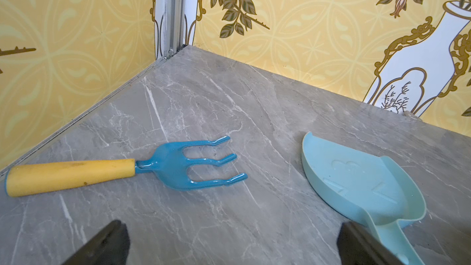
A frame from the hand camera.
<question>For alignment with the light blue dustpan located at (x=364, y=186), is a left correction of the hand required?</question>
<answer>No</answer>
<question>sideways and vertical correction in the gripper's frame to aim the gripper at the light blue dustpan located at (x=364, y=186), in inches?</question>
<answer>You'd move 7.0 in right and 5.1 in down.</answer>
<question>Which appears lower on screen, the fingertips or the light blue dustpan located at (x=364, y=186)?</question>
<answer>In the image, the fingertips appear lower than the light blue dustpan located at (x=364, y=186).</answer>
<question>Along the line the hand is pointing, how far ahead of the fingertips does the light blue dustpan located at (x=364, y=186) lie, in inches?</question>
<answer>6.1 in more.</answer>
